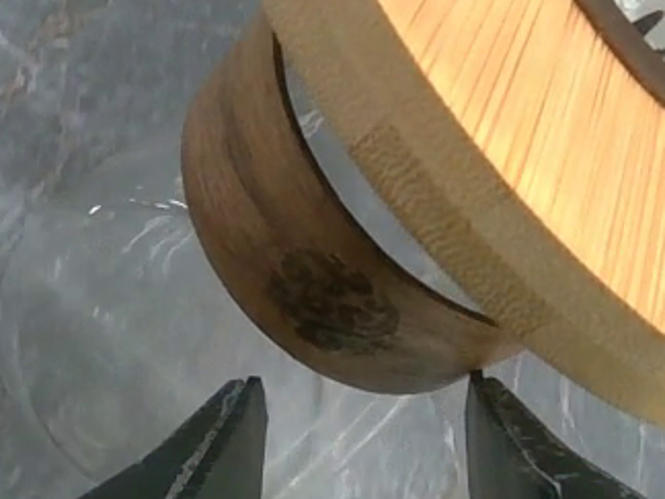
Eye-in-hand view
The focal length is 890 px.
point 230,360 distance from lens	22.4 cm
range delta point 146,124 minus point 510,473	14.1 cm
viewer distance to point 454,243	7.5 cm
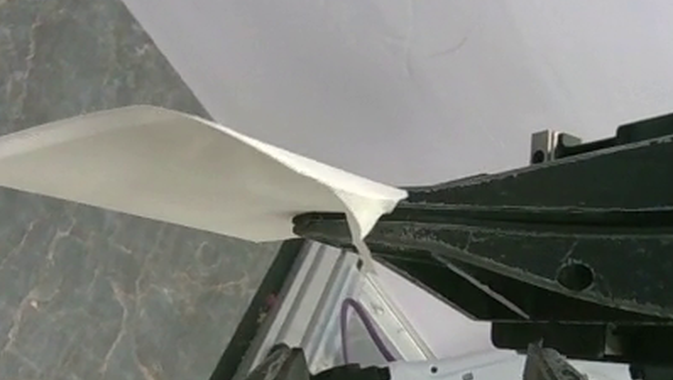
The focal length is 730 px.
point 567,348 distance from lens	21.6 cm
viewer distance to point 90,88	65.8 cm
